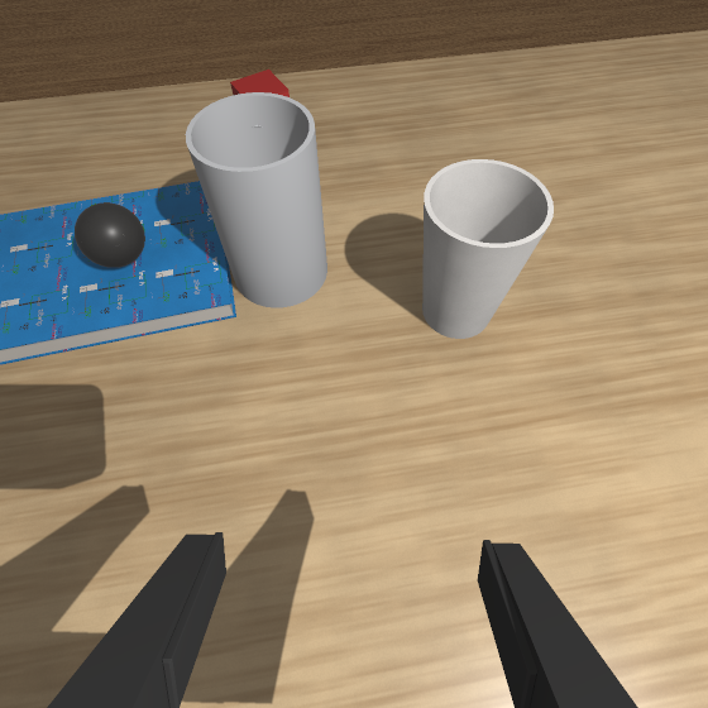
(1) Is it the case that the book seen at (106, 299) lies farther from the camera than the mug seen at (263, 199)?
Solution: Yes
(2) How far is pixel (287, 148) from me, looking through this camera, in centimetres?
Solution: 29.8 cm
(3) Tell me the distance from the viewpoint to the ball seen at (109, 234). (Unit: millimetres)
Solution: 304 mm
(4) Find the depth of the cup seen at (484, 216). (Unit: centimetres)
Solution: 29.2 cm
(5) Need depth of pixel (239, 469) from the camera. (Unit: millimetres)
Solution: 276 mm
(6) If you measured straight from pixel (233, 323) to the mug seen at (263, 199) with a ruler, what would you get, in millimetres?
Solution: 104 mm
